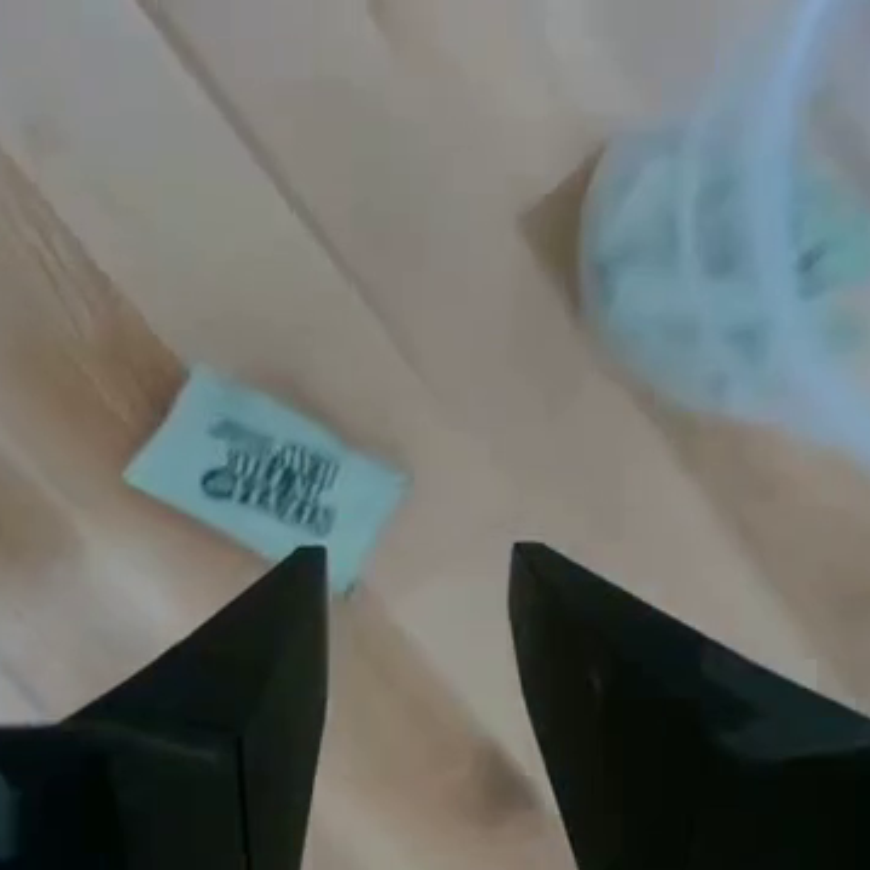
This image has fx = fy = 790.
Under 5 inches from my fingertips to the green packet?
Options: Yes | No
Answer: Yes
